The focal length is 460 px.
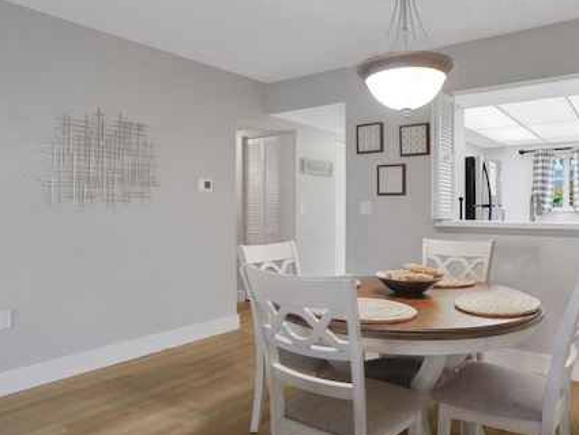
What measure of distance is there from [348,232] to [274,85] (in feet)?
5.65

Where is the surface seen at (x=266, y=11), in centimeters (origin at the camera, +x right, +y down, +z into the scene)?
(-14, -131, 293)

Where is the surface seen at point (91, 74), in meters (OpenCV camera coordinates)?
(-1.38, -1.01, 3.34)

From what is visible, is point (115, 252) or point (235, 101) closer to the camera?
point (115, 252)

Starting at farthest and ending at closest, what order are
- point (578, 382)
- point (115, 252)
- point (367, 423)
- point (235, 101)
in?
point (235, 101) → point (115, 252) → point (578, 382) → point (367, 423)

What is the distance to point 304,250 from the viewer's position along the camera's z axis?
561cm

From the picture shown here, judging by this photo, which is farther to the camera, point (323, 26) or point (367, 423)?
point (323, 26)

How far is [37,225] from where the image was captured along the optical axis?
3076 millimetres

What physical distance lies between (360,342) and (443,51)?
113 inches

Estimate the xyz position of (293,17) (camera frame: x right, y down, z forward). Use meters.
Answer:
(0.03, -1.31, 2.99)

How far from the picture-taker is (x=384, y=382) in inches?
67.6

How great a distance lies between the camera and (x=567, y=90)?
318cm

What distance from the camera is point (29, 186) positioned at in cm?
303

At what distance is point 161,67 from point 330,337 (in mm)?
3063

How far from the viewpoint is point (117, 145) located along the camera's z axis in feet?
11.5

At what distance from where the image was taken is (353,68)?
397 cm

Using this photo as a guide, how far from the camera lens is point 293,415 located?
5.05 feet

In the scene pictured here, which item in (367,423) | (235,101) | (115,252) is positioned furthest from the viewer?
(235,101)

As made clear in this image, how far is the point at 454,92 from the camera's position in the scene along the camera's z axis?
3.39 m

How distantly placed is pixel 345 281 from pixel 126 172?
2.71m

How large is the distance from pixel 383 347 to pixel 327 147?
4.64 meters

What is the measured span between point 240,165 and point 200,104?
69.2 inches

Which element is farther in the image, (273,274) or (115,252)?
(115,252)
